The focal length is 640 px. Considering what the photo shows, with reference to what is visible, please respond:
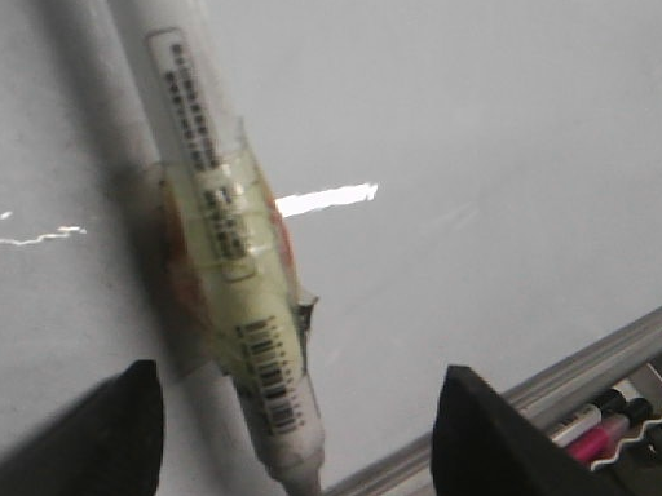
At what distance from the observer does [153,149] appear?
0.12 metres

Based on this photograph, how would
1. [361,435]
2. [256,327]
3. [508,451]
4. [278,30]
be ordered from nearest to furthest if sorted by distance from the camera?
[508,451] < [256,327] < [278,30] < [361,435]

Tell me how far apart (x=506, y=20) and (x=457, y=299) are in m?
0.08

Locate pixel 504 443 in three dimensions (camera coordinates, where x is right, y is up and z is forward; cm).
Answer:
(2.3, -2.6, 8.8)

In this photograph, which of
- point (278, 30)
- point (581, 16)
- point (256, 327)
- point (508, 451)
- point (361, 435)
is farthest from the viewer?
point (581, 16)

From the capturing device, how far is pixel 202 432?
130 millimetres

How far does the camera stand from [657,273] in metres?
0.29

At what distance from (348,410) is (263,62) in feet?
0.28

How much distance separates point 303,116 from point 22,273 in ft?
0.22

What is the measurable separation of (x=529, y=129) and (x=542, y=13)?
37mm

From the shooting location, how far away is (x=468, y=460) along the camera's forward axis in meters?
0.10

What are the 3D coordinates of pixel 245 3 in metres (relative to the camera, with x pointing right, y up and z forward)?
(-0.017, 0.049, 0.127)

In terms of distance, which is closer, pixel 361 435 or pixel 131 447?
pixel 131 447

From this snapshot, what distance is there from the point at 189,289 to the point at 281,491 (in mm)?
59

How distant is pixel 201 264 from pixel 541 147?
144 millimetres

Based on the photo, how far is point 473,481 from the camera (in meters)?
0.10

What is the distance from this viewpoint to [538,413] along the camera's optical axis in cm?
22.5

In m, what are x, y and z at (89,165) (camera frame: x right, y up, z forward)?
(-0.042, 0.014, 0.109)

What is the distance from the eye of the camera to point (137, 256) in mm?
117

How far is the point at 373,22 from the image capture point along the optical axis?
0.499 ft

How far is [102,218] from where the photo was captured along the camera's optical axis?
11.1 cm

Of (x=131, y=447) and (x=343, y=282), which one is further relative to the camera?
(x=343, y=282)

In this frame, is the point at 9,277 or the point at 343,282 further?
the point at 343,282
